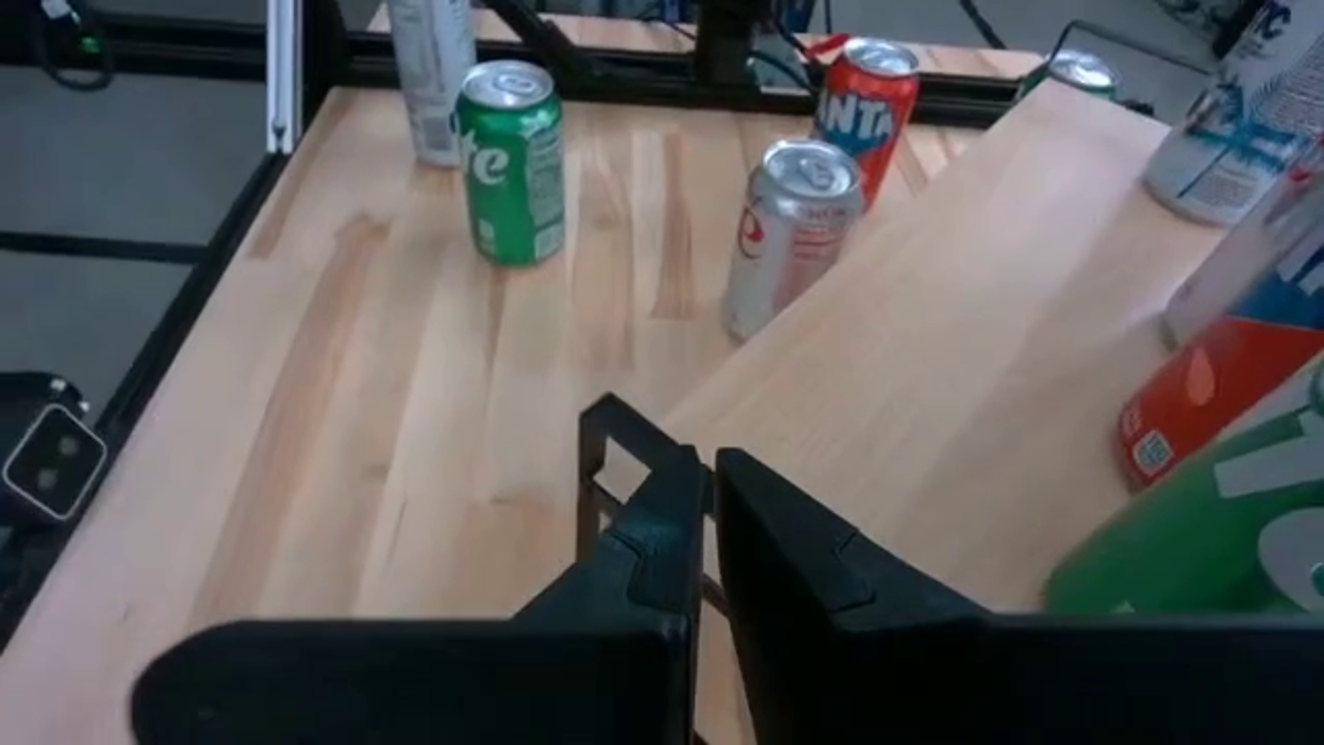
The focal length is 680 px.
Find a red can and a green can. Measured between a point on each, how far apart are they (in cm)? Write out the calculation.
Red can: at (871, 85), depth: about 45.8 cm
Green can: at (507, 110), depth: about 38.4 cm
Difference across the image: about 23.7 cm
Depth difference = 45.8 - 38.4 = 7.4 cm
Straight-line distance = sqrt(difference across the image^2 + depth difference^2) = sqrt(23.7^2 + 7.4^2) = 24.8 cm
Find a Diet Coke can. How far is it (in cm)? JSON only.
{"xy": [807, 193], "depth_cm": 35.5}
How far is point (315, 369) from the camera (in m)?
0.401
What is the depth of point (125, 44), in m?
0.607
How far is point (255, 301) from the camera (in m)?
0.431
